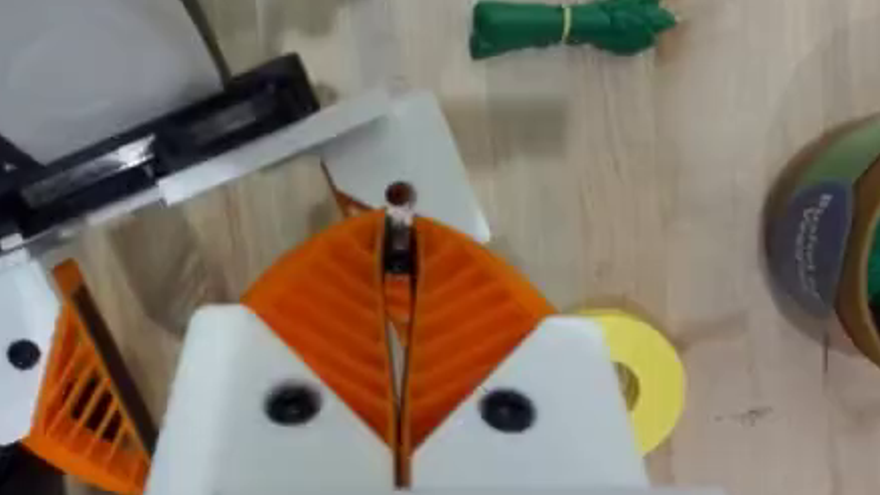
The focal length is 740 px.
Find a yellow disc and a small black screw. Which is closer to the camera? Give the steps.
Yellow disc: at (643, 353), depth: about 40.8 cm
Small black screw: at (504, 405), depth: about 13.8 cm
Comparison: 13.8 < 40.8
Closer: small black screw
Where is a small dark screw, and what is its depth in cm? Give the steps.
Location: (295, 399)
Edge pixels: (264, 405), (319, 405)
Size in the image = 319 - 264 = 55 px
Real size: about 1.1 cm
Distance = focal length * real size / size in the image = 740 * 1.1 / 55 = 14.8 cm
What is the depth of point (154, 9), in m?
0.176
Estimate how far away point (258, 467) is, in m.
0.123
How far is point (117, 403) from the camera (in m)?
0.245
